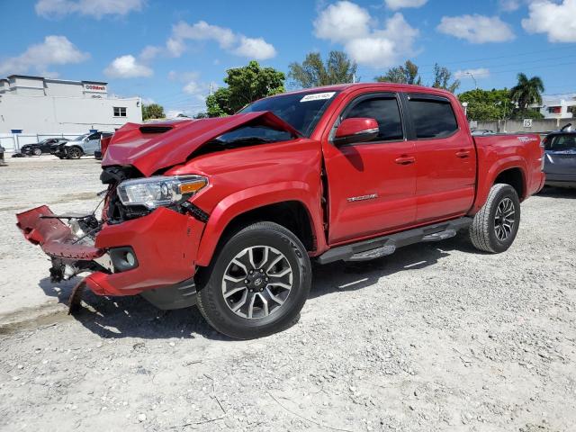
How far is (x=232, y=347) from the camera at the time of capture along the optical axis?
326cm

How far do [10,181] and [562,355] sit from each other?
1567 centimetres

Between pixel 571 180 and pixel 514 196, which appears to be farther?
pixel 571 180

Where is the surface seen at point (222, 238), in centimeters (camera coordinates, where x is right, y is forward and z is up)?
(-45, 315, -16)

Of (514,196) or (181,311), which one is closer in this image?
(181,311)

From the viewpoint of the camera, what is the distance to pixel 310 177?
349 centimetres

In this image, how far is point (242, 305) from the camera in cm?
325

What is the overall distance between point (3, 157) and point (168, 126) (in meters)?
23.3

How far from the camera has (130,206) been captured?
2.94m

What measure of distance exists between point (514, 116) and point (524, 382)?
7429 centimetres

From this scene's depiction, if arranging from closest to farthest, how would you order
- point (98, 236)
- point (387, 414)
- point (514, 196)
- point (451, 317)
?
1. point (387, 414)
2. point (98, 236)
3. point (451, 317)
4. point (514, 196)

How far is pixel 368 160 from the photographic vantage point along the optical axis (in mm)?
3928

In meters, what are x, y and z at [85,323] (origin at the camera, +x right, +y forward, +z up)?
(-1.64, 3.70, -0.87)

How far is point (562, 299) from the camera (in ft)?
13.4

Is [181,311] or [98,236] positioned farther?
[181,311]

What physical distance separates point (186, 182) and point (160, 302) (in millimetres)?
841

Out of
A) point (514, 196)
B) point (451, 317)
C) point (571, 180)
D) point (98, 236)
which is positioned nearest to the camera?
point (98, 236)

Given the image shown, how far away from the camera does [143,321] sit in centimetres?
372

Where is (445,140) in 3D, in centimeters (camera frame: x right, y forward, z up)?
(165, 476, 79)

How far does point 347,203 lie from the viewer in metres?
3.78

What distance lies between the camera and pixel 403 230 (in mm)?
4477

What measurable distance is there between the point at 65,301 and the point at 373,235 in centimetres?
291

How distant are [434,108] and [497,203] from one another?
58.2 inches
